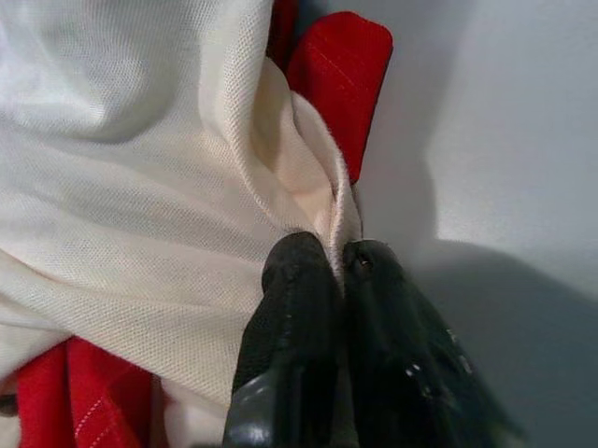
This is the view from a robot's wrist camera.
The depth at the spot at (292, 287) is 7.6 centimetres.
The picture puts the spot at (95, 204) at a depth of 11.1 centimetres.
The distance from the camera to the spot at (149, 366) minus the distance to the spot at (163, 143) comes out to -2.6 centimetres.
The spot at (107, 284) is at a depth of 9.9 centimetres.
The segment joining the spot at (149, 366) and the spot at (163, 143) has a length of 6.3 centimetres.
